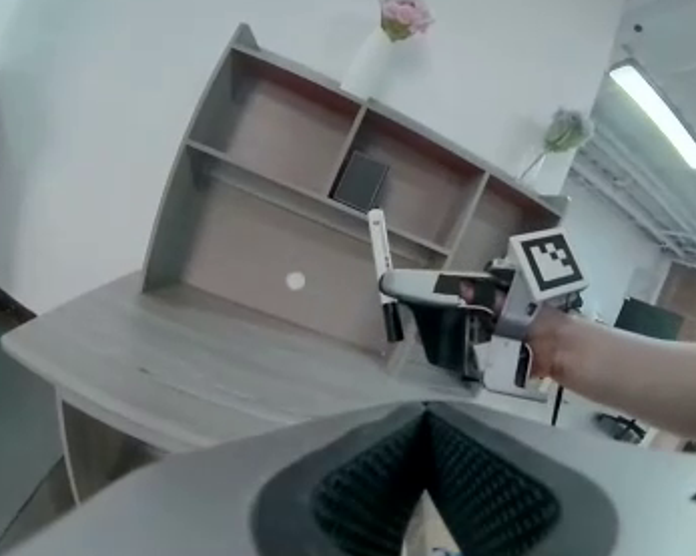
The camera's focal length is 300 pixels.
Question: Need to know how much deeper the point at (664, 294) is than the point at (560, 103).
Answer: 2606 millimetres

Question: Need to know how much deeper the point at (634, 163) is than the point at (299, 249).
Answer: 1390 millimetres

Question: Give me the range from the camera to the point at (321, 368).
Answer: 620 millimetres

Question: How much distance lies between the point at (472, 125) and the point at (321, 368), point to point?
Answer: 671 millimetres

